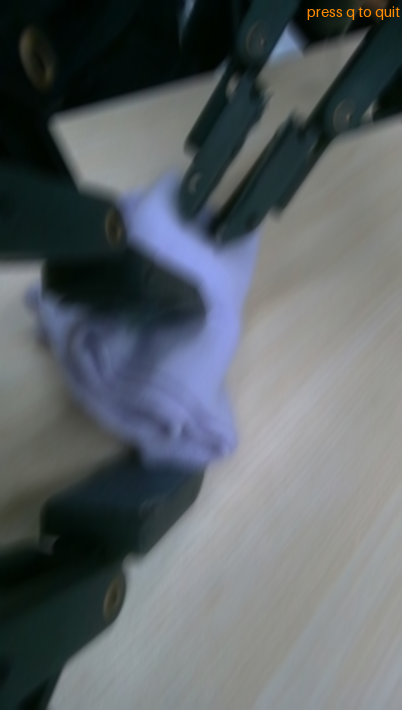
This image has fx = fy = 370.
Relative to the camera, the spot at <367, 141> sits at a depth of 8.0 inches.
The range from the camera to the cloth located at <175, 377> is 3.1 inches.
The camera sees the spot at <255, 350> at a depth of 5.4 inches.
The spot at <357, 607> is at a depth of 4.7 inches.
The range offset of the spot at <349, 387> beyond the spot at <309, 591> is 1.2 inches.
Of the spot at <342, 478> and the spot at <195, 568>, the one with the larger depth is the spot at <342, 478>.
